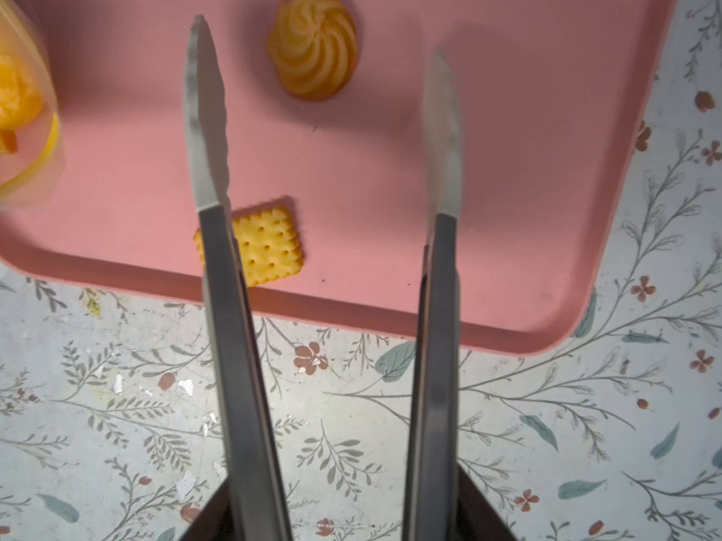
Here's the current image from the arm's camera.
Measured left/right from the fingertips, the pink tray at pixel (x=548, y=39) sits 93 millimeters to the right.
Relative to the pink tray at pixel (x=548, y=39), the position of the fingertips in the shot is lower.
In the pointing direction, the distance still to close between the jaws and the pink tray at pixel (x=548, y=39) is 140 millimeters.
